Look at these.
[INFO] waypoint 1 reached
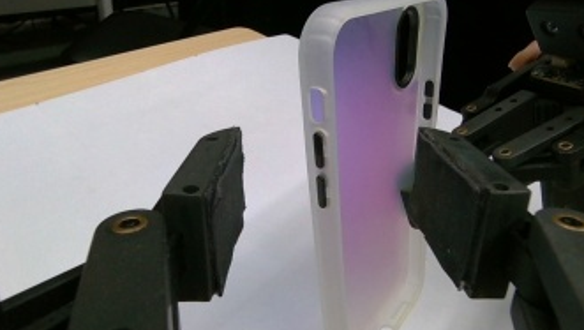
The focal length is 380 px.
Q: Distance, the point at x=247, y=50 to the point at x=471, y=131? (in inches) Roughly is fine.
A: 17 in.
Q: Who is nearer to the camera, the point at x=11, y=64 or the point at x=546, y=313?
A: The point at x=546, y=313.
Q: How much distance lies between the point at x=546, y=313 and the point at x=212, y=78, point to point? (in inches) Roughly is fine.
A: 18 in.
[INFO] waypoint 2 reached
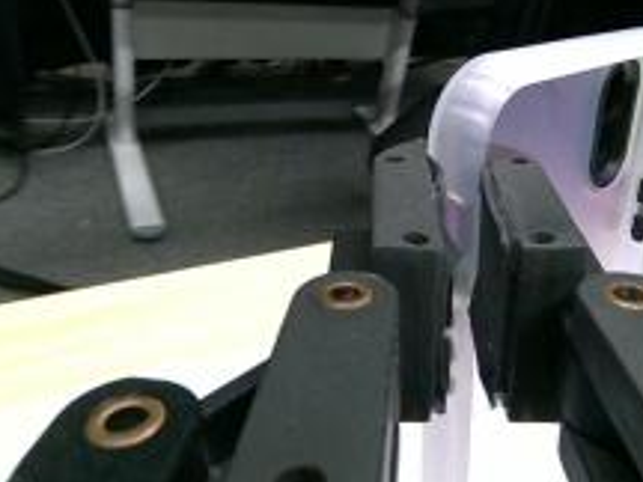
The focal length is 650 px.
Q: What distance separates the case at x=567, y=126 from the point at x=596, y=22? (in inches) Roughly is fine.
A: 51 in.
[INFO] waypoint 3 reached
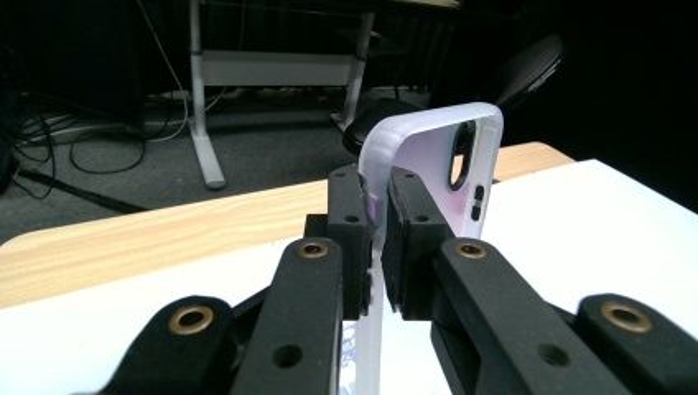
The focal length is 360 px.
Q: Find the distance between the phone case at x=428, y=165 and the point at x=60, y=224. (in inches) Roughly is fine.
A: 52 in.
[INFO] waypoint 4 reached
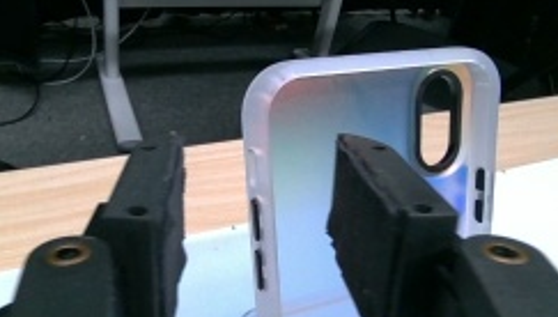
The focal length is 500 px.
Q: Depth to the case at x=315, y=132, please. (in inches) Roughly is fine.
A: 5 in.
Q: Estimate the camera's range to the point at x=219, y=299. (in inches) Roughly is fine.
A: 9 in.
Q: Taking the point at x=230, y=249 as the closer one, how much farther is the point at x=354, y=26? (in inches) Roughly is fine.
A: 78 in.
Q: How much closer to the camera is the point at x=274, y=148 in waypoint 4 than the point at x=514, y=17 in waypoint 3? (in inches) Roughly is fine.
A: 45 in.
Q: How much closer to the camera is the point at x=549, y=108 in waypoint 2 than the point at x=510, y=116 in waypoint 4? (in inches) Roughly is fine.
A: 12 in.
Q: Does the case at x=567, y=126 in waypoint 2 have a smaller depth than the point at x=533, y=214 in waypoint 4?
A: Yes.
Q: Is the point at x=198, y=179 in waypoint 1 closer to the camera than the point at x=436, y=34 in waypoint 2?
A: Yes.
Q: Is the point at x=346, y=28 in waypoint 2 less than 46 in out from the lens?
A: No.
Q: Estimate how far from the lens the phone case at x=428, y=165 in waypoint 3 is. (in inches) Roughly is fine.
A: 7 in.
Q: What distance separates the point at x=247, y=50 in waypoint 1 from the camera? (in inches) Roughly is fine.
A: 22 in.
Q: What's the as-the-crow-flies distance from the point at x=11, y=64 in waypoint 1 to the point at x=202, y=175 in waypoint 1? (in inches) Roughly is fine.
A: 77 in.
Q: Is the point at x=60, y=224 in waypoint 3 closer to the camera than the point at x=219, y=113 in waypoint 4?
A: Yes.
